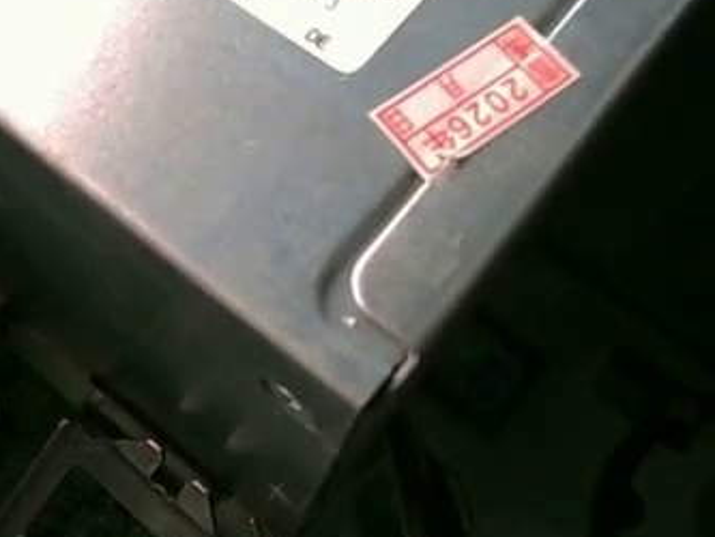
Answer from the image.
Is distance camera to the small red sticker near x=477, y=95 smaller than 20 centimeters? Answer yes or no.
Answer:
Yes
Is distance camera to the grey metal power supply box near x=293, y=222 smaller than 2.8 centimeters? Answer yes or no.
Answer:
No
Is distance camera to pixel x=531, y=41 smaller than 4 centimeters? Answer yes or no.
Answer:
No
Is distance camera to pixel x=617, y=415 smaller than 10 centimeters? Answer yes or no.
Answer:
No
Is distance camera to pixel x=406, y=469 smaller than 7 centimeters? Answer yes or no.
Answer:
No
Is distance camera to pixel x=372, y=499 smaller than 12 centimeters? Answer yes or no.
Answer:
No
